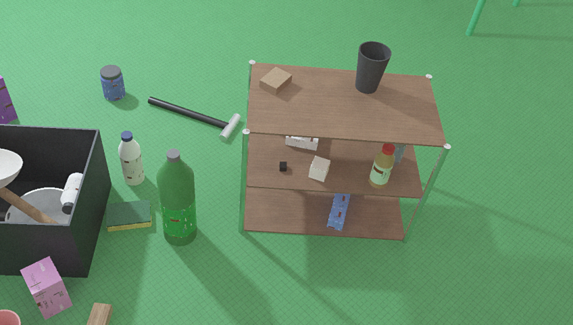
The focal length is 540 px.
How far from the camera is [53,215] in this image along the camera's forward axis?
4.719 ft

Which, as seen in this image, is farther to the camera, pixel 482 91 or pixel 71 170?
pixel 482 91

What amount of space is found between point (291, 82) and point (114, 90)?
69.6 cm

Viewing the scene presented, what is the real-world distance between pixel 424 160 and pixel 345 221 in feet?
1.236

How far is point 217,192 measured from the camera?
1.550m

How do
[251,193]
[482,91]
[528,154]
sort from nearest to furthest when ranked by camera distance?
[251,193]
[528,154]
[482,91]

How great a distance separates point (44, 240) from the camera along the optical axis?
47.70 inches

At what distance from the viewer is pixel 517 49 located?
7.156 feet

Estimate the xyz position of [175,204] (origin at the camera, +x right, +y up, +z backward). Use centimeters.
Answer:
(-26.5, -10.1, -128.7)

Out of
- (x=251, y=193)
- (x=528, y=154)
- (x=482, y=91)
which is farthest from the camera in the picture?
(x=482, y=91)

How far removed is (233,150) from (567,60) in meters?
1.429

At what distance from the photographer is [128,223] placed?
55.93 inches

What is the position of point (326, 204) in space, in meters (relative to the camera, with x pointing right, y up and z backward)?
(0.113, -0.121, -1.550)

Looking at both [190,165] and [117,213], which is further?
[190,165]

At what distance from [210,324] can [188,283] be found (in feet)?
0.408

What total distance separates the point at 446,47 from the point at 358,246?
106.1cm

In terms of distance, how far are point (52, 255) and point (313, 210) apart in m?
0.684

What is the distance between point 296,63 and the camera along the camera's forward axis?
78.30 inches

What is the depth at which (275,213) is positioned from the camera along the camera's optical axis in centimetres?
151.2

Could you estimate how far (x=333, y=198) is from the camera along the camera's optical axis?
5.148 ft

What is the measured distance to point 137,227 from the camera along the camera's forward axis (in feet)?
4.728

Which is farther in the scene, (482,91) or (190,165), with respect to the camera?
(482,91)

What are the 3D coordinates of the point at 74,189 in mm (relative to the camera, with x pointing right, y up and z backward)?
(-519, -65, -1322)
